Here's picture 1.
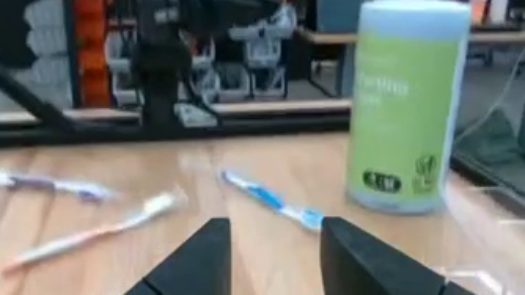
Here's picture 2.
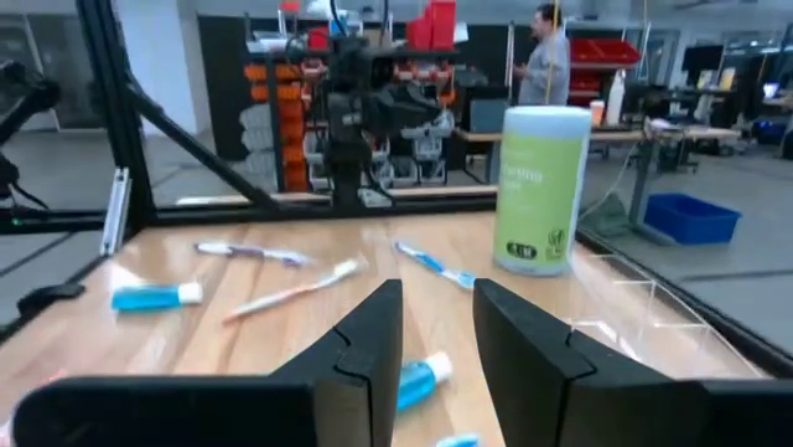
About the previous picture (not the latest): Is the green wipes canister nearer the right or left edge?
Right.
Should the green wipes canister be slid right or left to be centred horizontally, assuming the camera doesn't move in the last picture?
Left.
